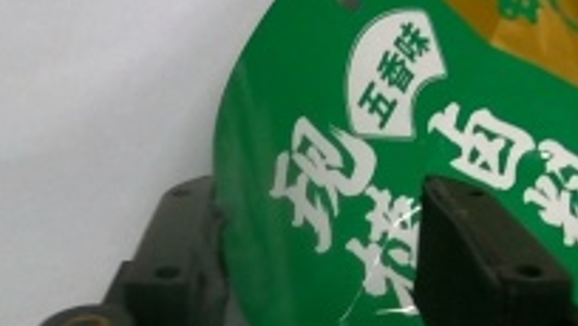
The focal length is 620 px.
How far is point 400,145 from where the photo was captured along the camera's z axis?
0.145 m

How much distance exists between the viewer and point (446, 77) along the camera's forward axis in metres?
0.156

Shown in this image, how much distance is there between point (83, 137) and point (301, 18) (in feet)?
0.182

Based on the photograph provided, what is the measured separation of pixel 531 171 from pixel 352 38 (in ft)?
0.177

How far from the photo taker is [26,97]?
0.425 feet

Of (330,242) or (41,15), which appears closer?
(330,242)

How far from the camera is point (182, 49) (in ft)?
0.474

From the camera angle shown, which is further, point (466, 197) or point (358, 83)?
point (358, 83)

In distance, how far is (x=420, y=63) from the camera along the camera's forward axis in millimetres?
154

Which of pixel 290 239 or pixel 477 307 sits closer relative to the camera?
pixel 477 307

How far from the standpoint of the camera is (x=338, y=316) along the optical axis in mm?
126

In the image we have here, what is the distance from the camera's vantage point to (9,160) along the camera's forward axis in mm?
124

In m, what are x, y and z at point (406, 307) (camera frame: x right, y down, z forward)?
(0.023, 0.029, 0.123)

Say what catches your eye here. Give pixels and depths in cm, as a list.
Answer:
- packet (514, 131): 15.5 cm

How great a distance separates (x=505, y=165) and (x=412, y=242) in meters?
0.037

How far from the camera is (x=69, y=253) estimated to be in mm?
121

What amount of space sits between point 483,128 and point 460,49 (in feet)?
0.074

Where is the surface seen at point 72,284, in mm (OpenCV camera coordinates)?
(-43, 24, 119)
